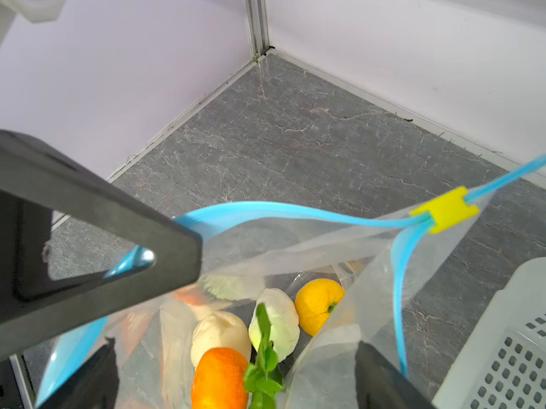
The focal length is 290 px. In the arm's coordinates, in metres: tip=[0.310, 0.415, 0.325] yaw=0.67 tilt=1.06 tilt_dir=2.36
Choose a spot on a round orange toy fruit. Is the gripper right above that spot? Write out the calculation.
Round orange toy fruit: at (217, 390)
Where the gripper would land: (285, 386)
Gap right in the image: about -0.051 m
Gap up in the image: about -0.005 m
Image right, in the arm's axes = (cos(yaw), sin(yaw)) = (cos(0.67), sin(0.67)) = (0.784, 0.621)
Image up, in the arm's axes = (-sin(yaw), cos(yaw)) = (-0.621, 0.784)
Move = gap right * image right + gap up * image up = -0.051 * (0.784, 0.621) + (-0.005) * (-0.621, 0.784) = (-0.037, -0.036) m
Goal = tip + move = (0.310, 0.415) + (-0.037, -0.036) = (0.273, 0.379) m
Length of the move = sqrt((-0.037)^2 + (-0.036)^2) = 0.052 m
Lined up (within 0.02 m)? 0.052 >= 0.02, so no
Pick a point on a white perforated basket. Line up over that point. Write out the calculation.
White perforated basket: at (539, 392)
Where the gripper would land: (285, 386)
Gap right in the image: about 0.264 m
Gap up in the image: about -0.010 m
Image right, in the arm's axes = (cos(yaw), sin(yaw)) = (cos(0.67), sin(0.67)) = (0.784, 0.621)
Image up, in the arm's axes = (-sin(yaw), cos(yaw)) = (-0.621, 0.784)
Move = gap right * image right + gap up * image up = 0.264 * (0.784, 0.621) + (-0.010) * (-0.621, 0.784) = (0.213, 0.156) m
Goal = tip + move = (0.310, 0.415) + (0.213, 0.156) = (0.523, 0.571) m
Length of the move = sqrt(0.213^2 + 0.156^2) = 0.264 m
Lined up before the move (within 0.02 m)? 0.264 >= 0.02, so no
